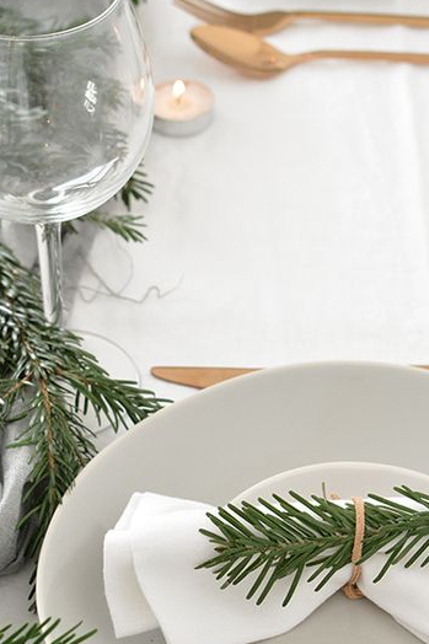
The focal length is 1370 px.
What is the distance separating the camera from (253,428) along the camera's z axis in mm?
738

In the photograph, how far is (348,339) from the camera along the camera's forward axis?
0.85 meters

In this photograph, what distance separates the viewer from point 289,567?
612 mm

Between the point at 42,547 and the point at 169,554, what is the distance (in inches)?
2.7

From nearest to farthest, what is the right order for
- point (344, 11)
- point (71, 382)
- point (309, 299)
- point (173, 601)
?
point (173, 601) < point (71, 382) < point (309, 299) < point (344, 11)

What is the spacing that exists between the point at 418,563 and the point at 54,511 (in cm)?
18

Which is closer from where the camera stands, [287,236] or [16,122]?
[16,122]

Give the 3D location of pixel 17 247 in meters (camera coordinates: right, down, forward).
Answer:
(-0.13, -0.05, 0.88)

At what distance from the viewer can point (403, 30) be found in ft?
3.58

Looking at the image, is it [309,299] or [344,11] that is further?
[344,11]

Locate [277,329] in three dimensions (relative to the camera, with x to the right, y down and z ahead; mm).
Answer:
(39, 5, 852)

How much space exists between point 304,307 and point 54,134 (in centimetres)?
23

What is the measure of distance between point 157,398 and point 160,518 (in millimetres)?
124

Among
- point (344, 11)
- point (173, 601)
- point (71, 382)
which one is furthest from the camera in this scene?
point (344, 11)

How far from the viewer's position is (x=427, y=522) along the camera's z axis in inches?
24.7

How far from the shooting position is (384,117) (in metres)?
1.01

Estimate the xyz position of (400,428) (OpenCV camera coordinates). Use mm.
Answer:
(100, 58, 736)

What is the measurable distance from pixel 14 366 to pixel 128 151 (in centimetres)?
14

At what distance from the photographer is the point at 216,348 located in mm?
841

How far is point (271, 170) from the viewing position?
0.97 meters

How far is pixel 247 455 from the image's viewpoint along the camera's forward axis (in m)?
0.73

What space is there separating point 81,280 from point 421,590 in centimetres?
34
